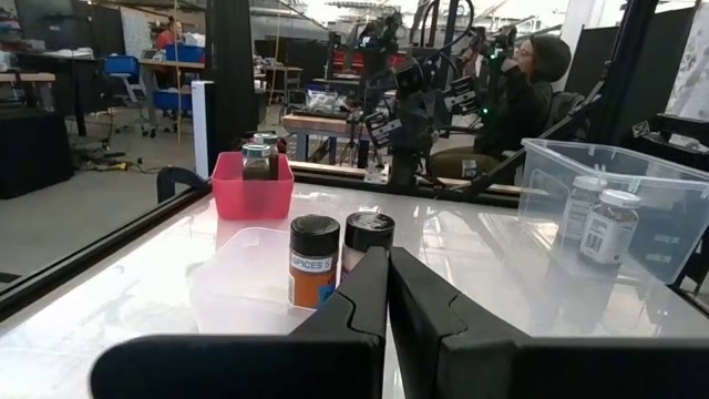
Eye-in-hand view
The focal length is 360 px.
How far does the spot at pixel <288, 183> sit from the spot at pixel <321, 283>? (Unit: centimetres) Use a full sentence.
distance from the spot at pixel <321, 283> to the spot at pixel <288, 183> is roughly 28.9 centimetres

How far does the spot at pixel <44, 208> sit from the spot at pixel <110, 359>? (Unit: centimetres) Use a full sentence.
distance from the spot at pixel <110, 359> to the spot at pixel <44, 208> is roughly 326.7 centimetres

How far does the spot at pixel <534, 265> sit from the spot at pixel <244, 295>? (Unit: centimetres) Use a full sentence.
distance from the spot at pixel <244, 295> to the spot at pixel <534, 265> is roughly 39.1 centimetres

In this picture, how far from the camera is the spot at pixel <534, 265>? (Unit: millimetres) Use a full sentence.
The spot at pixel <534, 265> is at a depth of 504 millimetres.

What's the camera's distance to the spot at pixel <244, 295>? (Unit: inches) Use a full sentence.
The camera is separated from the spot at pixel <244, 295> by 15.1 inches.

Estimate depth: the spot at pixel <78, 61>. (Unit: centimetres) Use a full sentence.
The spot at pixel <78, 61> is at a depth of 344.7 centimetres.

